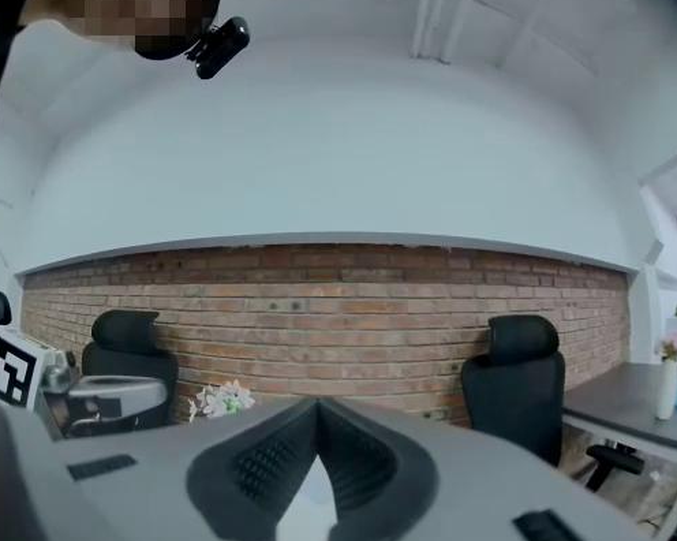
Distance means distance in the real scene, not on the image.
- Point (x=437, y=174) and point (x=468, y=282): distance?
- ~44.3 cm
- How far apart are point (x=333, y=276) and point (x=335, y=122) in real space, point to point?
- 67.1 cm
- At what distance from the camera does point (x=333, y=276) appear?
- The camera is 76.2 cm from point (x=333, y=276).
